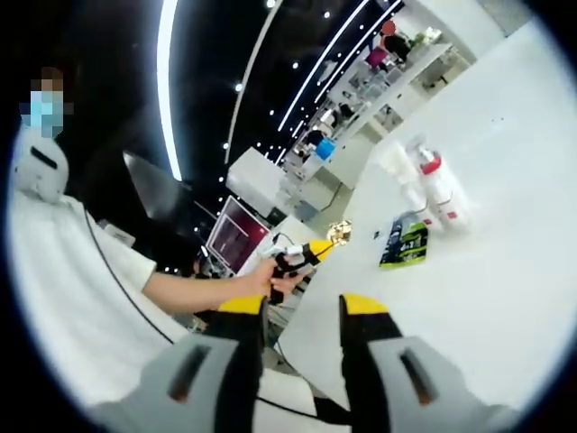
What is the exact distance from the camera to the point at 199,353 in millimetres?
48

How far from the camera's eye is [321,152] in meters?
3.12

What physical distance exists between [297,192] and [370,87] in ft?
9.73

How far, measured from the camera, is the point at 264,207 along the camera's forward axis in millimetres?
4984

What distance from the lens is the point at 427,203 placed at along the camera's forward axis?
254mm

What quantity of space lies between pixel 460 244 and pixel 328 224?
309.9 centimetres

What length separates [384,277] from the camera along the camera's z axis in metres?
0.35

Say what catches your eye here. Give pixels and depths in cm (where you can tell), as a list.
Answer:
- white table (469, 289)
- paler white bottle (403, 176): 27.0 cm
- red collar (431, 164): 22.4 cm

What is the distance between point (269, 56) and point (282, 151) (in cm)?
306.1

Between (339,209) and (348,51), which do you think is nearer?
(339,209)

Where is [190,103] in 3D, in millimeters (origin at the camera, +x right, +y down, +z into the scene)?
(-1676, -1635, 2143)

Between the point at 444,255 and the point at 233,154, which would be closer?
the point at 444,255

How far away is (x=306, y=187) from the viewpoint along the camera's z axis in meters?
3.98

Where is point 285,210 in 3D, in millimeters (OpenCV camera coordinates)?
(-406, -24, 4698)

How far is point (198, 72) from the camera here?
5.848 ft

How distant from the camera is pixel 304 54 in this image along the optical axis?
10.777ft

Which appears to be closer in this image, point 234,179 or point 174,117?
point 174,117

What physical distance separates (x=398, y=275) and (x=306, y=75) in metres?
5.50
